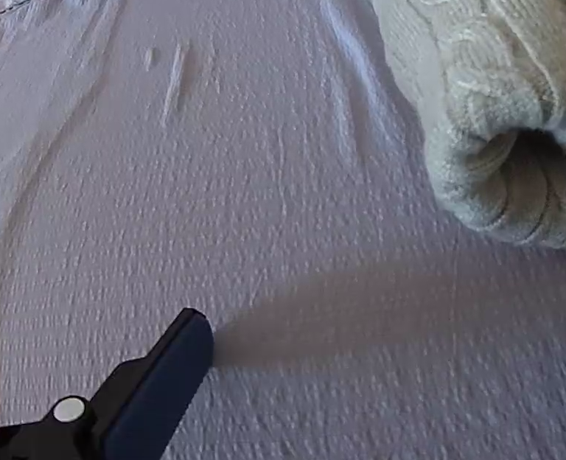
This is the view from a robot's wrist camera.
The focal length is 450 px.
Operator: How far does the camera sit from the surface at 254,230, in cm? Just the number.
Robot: 13.8
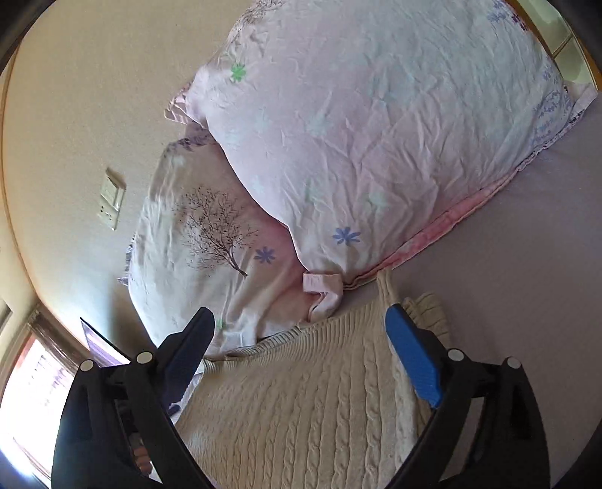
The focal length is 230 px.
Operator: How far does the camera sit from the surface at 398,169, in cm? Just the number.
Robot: 16.5
